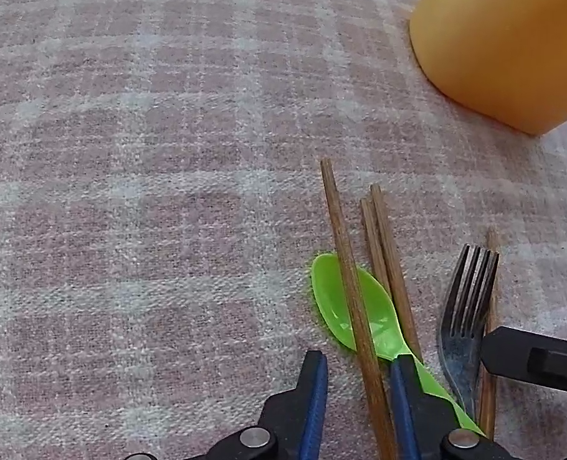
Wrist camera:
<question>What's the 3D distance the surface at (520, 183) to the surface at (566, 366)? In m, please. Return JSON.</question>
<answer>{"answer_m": 0.126}</answer>
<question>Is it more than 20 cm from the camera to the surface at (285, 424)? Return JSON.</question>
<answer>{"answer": false}</answer>
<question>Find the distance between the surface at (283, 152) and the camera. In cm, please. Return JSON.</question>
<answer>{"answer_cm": 15.2}</answer>
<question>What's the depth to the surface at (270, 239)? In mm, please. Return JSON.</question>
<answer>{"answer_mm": 135}</answer>
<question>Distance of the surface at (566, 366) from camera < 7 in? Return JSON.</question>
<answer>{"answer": true}</answer>
